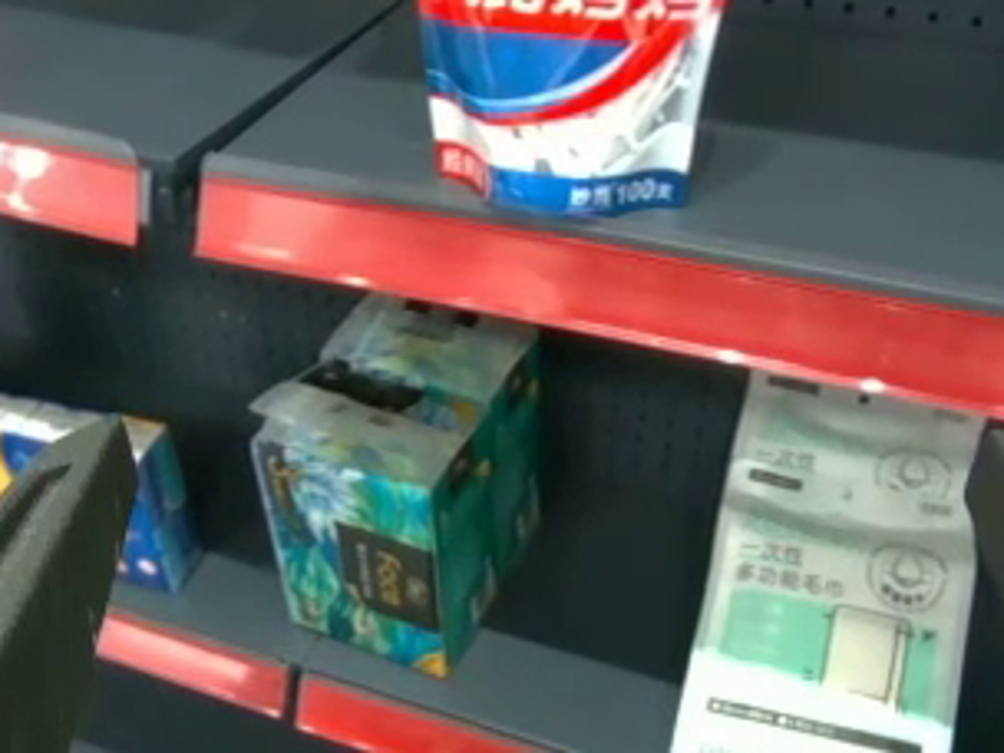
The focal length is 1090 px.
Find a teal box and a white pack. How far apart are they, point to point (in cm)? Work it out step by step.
Teal box: pixel (384, 480), depth ≈ 65.3 cm
White pack: pixel (827, 615), depth ≈ 70.5 cm
Offset in the image plane ≈ 29.6 cm
Depth offset = 70.5 - 65.3 = 5.2 cm
Straight-line distance = √(offset in the image plane² + depth offset²) = √(29.6² + 5.2²) = 30.1 cm
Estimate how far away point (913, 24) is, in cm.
62.2
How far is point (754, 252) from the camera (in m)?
0.454
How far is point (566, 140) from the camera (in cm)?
46.0
